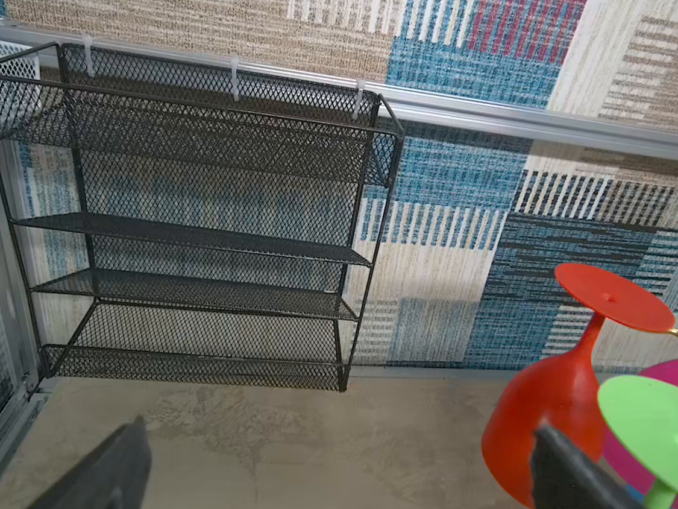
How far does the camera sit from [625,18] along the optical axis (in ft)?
1.487

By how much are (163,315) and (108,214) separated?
144 millimetres

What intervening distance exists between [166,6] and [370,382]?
1.701 ft

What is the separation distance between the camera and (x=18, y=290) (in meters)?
0.512

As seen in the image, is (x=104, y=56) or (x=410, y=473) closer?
(x=104, y=56)

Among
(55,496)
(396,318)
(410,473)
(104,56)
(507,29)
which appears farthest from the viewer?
(396,318)

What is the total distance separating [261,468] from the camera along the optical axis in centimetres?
48.3

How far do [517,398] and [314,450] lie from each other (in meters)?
0.272

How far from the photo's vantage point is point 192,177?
49.1 cm

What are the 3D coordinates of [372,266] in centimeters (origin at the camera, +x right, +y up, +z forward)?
(3.1, -0.9, 39.2)

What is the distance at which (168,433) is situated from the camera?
50.1cm

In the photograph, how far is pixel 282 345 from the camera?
0.570 metres

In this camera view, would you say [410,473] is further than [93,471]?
Yes

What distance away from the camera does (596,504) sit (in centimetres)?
8.1

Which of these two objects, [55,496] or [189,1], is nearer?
[55,496]

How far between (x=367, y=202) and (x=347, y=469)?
0.305m

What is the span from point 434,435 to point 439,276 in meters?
0.202

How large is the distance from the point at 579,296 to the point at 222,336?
43.2 centimetres

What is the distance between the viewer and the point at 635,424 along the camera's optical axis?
19.6 cm

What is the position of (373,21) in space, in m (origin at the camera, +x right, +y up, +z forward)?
(0.037, 0.241, 0.427)

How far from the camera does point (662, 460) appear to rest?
0.590 ft

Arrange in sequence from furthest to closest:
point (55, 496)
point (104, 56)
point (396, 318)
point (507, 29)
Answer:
1. point (396, 318)
2. point (507, 29)
3. point (104, 56)
4. point (55, 496)

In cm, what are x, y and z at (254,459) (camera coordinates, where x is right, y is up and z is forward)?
(-9.8, -21.9, 48.9)
